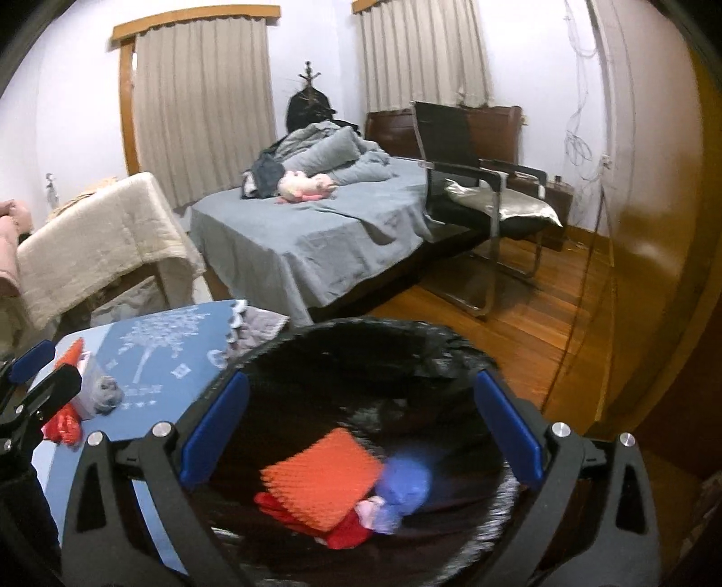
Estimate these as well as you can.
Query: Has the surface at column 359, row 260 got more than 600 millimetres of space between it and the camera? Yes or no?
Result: Yes
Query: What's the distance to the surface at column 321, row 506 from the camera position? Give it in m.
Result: Roughly 0.236 metres
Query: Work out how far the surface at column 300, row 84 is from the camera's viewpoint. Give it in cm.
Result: Roughly 242.2 centimetres
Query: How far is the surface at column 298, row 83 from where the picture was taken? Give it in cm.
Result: Roughly 240.1 centimetres
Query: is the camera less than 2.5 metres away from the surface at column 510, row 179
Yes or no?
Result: Yes
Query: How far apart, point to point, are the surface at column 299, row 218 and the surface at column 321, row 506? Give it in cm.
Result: Roughly 93.3 centimetres
